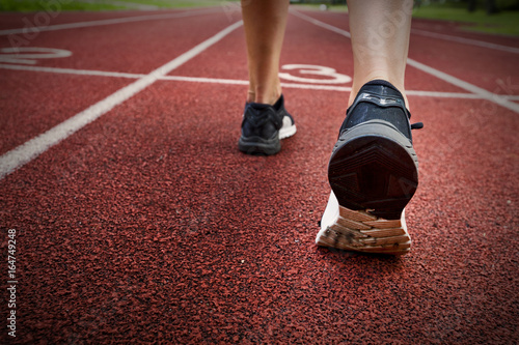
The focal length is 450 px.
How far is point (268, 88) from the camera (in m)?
0.759
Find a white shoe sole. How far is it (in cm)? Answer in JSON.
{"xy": [361, 231], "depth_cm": 50.7}
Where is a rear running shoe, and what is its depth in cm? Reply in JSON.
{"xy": [372, 175], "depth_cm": 46.1}
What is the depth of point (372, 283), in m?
0.498
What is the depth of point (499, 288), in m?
0.499
